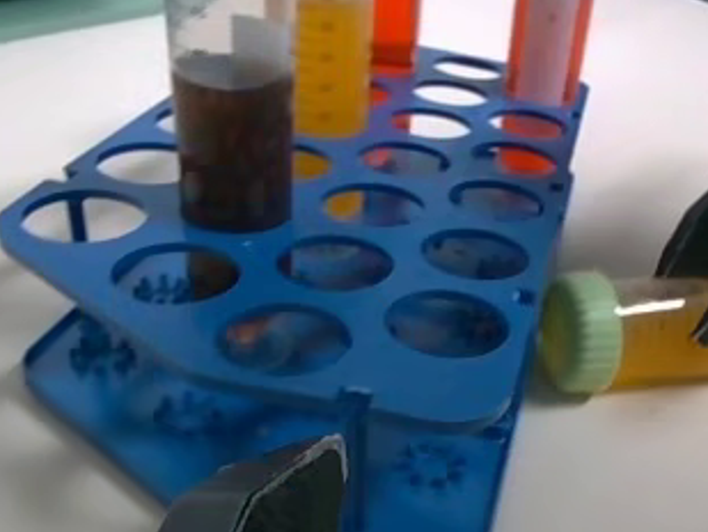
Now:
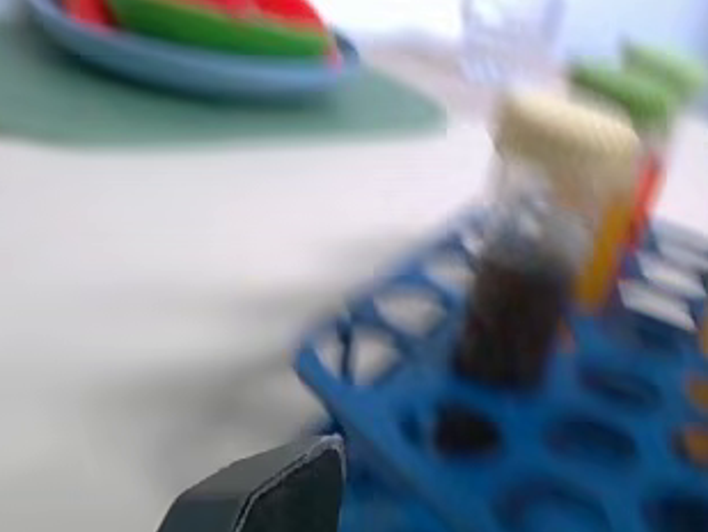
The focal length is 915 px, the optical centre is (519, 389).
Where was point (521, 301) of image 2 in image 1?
[241, 130]
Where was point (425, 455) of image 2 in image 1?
[159, 310]
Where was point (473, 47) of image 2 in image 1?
out of view
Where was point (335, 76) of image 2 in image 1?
out of view
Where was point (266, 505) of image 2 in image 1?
on the gripper
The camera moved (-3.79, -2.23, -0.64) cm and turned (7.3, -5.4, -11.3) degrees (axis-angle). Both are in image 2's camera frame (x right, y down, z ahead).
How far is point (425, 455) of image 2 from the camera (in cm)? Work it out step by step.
Match in image 1: (159, 310)
Lens distortion: small
Without the rotation = (159, 310) rotated by (-7.3, 5.4, 11.3) degrees = (267, 369)
Parallax in x = 267 - 425 = -158 px
Pixels from centre = 267 - 519 = -252 px
Depth = (focal length × move right - pixels from centre × move ahead) / parallax = (915 × (-3.79) - (-252) × (-0.64)) / (-158) = (-3467.85 - 161.28) / (-158) = -3629.13 / (-158) = 23.0 cm
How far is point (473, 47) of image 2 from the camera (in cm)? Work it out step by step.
Match in image 1: out of view, so can't triangulate
Depth ≈ 77.6 cm
